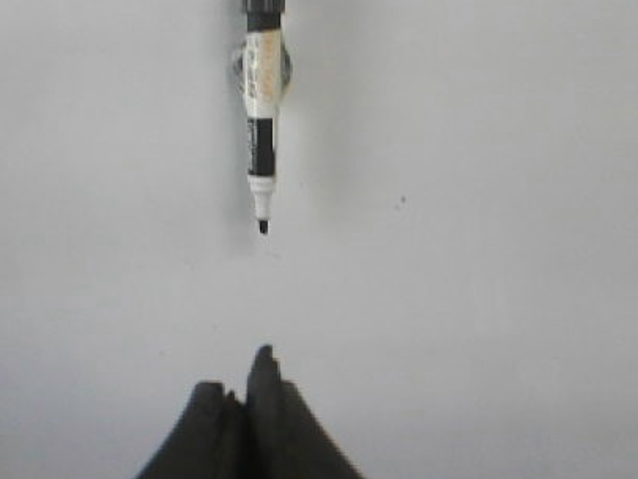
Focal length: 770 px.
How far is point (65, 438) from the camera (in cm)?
44.8
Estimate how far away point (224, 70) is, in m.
0.383
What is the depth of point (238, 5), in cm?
37.3
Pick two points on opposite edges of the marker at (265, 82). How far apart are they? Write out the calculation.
Real span ≈ 1.9 cm
Opposite edges: (243, 82), (282, 82)
Span in pixels = 282 - 243 = 39 px
